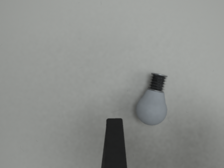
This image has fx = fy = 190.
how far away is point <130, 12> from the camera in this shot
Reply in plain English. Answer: Its depth is about 20 centimetres.
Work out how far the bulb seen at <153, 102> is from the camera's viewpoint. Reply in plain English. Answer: Its depth is about 18 centimetres.
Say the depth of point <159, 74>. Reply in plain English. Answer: It's about 18 centimetres away.
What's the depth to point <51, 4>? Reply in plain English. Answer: It's about 21 centimetres away.
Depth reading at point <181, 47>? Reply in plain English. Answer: It's roughly 20 centimetres from the lens.
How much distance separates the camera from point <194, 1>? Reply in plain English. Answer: Point <194, 1> sits about 20 centimetres away.
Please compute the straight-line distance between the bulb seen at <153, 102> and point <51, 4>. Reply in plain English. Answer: ~15 centimetres
